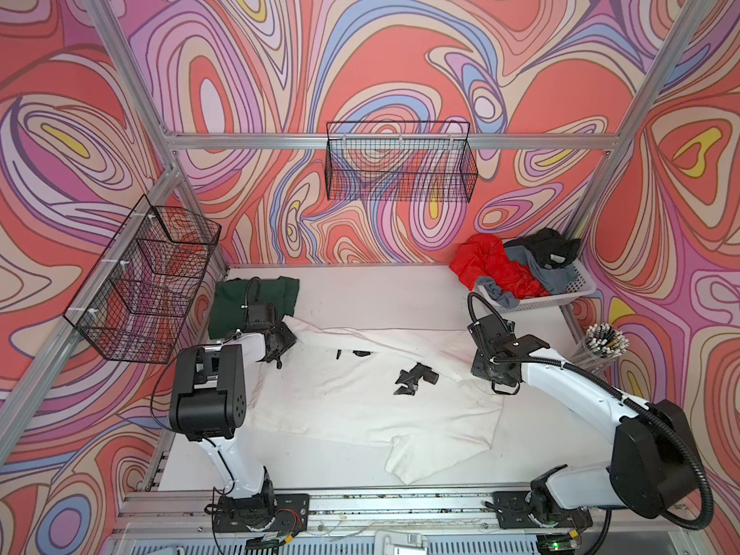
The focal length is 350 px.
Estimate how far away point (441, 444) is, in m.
0.837
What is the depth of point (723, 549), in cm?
67.5
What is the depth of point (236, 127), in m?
0.927
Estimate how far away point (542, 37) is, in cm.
78.8
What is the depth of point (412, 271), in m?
1.266
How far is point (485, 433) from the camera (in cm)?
85.6
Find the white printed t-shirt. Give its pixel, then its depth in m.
(405, 392), 0.927 m
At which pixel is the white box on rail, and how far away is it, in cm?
(390, 548), 68.3 cm
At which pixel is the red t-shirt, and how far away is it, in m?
(474, 257), 1.094 m
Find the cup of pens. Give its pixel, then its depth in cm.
(602, 344), 81.9 cm
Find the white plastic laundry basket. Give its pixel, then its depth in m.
(582, 282), 1.092 m
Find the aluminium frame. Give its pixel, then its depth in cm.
(3, 432), 49.4 cm
